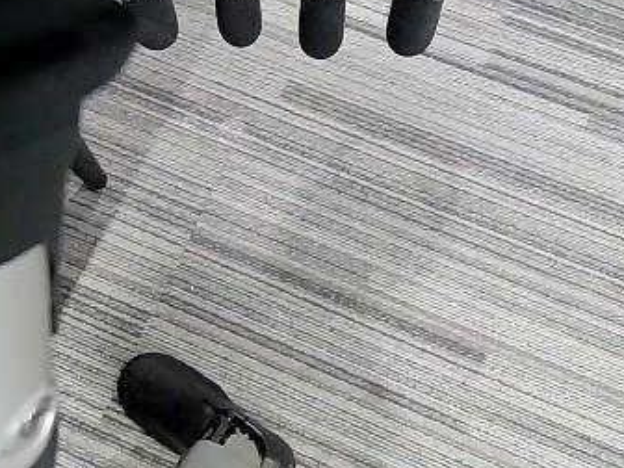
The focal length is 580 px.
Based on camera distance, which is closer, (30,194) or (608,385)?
(30,194)

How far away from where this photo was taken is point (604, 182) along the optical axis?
67.1cm

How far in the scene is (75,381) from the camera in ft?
1.85

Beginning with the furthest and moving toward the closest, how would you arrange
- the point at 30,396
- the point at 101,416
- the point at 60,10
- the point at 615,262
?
the point at 615,262 > the point at 101,416 > the point at 30,396 > the point at 60,10

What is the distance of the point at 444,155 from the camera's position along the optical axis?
2.177 feet

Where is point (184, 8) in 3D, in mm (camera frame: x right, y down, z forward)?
(-156, -279, 690)

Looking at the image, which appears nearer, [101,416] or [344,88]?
[101,416]

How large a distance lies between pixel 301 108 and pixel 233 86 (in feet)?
0.28

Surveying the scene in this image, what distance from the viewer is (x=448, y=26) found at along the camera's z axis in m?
0.71

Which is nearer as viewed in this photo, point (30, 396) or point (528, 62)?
point (30, 396)

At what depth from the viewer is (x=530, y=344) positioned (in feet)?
2.01

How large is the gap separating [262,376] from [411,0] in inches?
18.63

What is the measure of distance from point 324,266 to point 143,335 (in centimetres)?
19.4

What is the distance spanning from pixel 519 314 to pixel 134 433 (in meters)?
0.40

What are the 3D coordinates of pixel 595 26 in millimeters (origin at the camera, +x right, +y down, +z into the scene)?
(353, -260, 731)

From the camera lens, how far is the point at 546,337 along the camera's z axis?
617 mm

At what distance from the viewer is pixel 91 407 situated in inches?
21.93

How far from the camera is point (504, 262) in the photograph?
63.4cm

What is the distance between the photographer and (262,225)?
621 mm

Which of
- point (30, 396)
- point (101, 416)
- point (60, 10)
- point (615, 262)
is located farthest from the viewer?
point (615, 262)

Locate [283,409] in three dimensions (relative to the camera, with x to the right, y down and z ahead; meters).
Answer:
(-0.028, 0.166, 0.575)

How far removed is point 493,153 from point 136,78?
0.42 metres

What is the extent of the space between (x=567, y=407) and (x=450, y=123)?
12.44 inches
